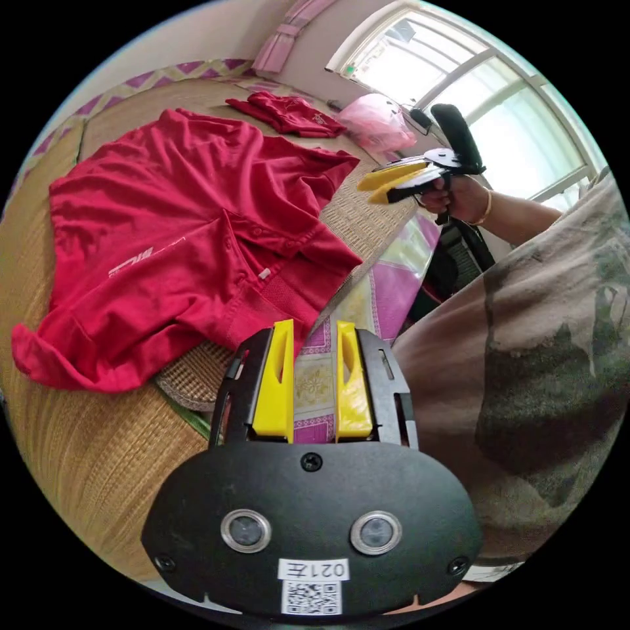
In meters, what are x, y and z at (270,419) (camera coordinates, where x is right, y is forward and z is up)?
(-0.019, 0.065, -0.038)

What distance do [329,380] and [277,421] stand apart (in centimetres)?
22.9

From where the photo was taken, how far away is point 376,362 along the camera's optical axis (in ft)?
0.292

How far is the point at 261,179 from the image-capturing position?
0.964 feet

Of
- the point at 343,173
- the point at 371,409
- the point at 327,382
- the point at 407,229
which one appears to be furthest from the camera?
the point at 407,229

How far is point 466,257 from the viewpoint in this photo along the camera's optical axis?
1067mm

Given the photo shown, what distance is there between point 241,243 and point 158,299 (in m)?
0.147

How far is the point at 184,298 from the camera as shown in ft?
0.654

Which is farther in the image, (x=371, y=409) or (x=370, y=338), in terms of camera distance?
(x=370, y=338)

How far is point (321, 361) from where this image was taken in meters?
0.286

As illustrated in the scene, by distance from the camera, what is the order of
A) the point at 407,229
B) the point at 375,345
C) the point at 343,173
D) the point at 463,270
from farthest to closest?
1. the point at 463,270
2. the point at 407,229
3. the point at 343,173
4. the point at 375,345

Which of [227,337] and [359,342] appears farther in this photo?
[227,337]

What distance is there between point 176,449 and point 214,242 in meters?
0.286

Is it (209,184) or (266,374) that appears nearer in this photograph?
(266,374)

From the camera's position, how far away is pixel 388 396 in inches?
2.89

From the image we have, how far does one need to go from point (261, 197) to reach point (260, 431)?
14.29 inches

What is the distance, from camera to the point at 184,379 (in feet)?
0.611

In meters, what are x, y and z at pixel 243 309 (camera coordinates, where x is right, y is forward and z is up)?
(-0.097, 0.231, 0.016)

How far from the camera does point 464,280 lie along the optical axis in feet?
3.816

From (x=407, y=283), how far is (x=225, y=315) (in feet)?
1.407

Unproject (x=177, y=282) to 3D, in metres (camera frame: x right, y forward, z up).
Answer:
(-0.186, 0.201, 0.052)

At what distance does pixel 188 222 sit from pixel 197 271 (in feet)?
0.297

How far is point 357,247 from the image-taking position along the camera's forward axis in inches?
15.31
